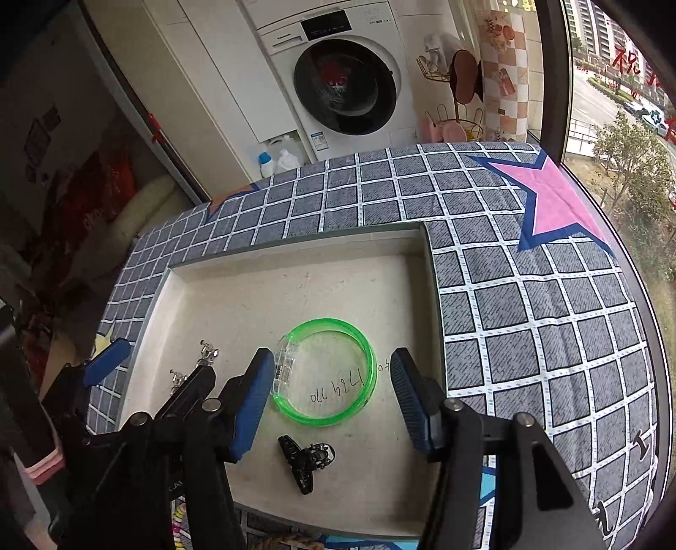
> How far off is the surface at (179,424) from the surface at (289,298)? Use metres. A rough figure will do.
About 0.16 metres
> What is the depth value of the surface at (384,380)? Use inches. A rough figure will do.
About 7 inches
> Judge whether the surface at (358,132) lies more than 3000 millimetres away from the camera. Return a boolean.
False
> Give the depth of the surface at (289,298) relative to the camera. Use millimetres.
About 229 millimetres
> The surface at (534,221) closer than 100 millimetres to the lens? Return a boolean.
False
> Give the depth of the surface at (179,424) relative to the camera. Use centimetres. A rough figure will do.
About 7 centimetres
